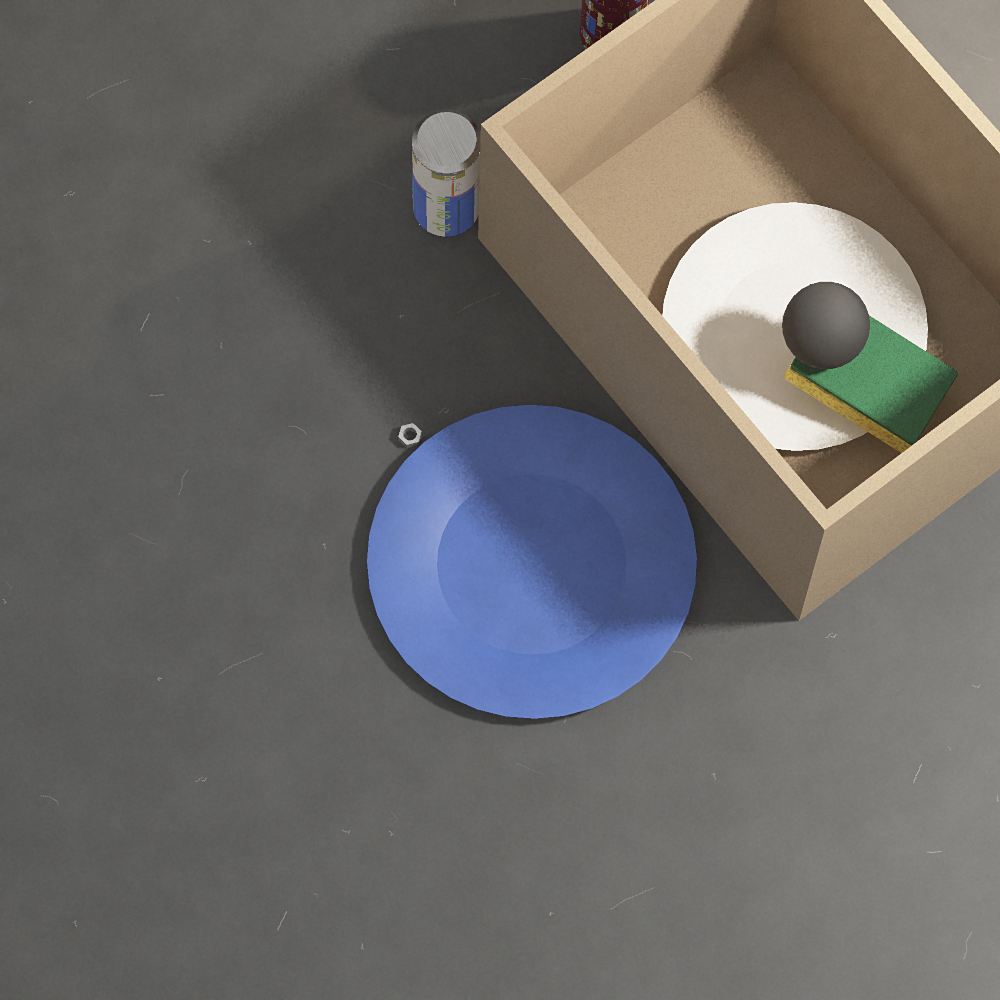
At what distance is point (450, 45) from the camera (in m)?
3.305

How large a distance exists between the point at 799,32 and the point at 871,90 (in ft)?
0.296

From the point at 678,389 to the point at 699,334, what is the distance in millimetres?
184

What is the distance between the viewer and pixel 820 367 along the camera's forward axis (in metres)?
3.121

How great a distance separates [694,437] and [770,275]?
0.701 ft

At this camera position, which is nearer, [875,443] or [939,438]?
[939,438]

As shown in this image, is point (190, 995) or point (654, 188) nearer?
point (190, 995)

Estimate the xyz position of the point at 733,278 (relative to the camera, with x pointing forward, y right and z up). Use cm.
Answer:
(323.3, 18.3, 17.4)

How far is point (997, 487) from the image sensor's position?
3190mm

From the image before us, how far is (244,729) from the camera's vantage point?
10.230 ft

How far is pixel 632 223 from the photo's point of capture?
10.675 feet

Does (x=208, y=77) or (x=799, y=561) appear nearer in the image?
(x=799, y=561)

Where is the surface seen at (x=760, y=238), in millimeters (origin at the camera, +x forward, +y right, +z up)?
(3239, 205, 206)

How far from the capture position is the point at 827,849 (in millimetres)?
3094

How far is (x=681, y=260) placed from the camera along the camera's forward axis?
322.4 cm

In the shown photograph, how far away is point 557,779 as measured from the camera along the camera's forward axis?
3.109 metres

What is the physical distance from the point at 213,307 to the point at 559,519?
32.3 centimetres
